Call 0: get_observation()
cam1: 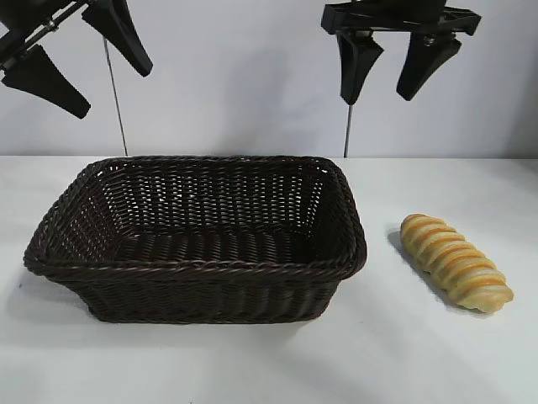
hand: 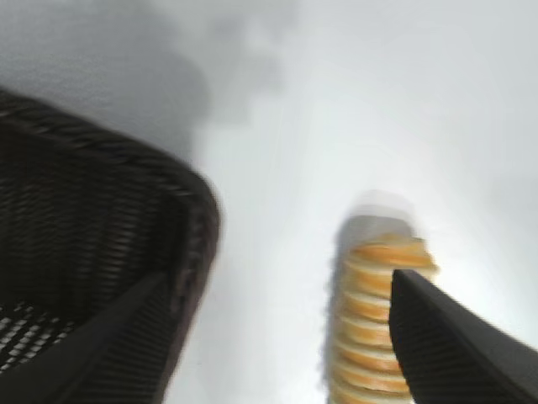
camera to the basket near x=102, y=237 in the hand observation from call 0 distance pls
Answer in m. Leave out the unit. 0.326
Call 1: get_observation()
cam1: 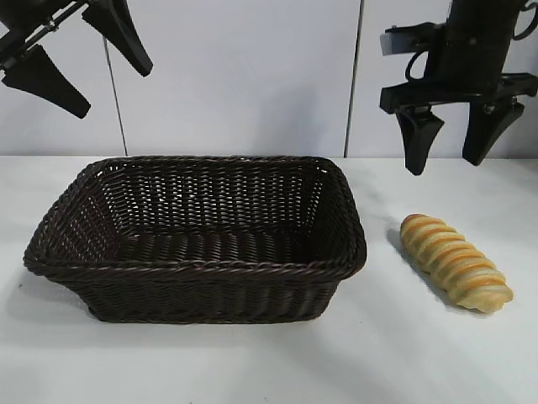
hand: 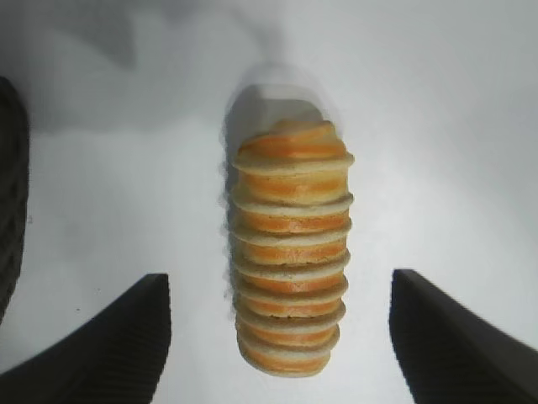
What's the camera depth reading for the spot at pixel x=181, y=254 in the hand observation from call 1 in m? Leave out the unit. 0.238
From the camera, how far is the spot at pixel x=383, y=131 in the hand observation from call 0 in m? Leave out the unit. 0.332
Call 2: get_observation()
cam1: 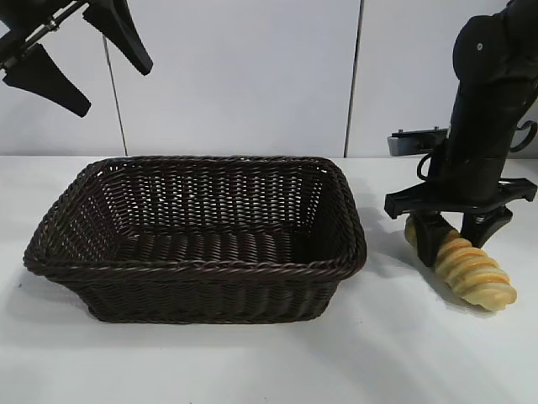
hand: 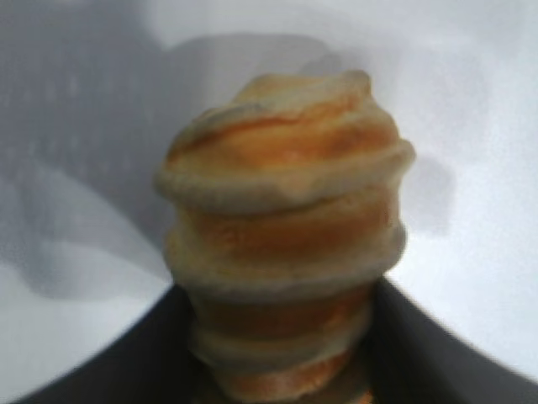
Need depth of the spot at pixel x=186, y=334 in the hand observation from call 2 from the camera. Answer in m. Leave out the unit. 0.096
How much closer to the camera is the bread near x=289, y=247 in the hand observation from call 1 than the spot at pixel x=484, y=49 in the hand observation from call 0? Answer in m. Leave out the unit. 0.135
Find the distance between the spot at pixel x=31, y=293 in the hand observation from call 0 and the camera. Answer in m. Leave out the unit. 0.327
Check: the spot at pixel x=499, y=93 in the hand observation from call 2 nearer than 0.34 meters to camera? yes
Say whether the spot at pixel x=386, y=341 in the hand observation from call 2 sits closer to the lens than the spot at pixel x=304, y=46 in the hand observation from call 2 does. yes
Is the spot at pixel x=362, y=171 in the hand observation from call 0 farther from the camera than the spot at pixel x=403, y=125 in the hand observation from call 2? yes
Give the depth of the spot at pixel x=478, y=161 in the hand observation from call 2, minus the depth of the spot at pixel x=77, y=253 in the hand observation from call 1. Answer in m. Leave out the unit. -0.076
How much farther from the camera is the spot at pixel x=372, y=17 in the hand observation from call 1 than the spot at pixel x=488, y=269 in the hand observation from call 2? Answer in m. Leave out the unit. 0.046
